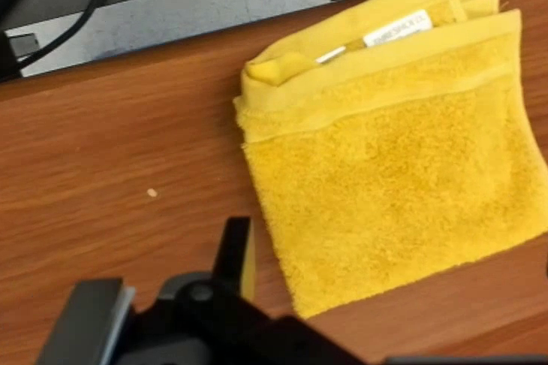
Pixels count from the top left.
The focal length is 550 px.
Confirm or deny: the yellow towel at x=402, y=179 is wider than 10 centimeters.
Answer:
yes
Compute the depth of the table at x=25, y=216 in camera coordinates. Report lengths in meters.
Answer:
roughly 0.32 meters
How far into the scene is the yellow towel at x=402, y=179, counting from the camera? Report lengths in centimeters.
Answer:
roughly 35 centimeters
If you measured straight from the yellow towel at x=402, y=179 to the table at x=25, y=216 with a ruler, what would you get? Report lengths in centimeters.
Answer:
roughly 23 centimeters
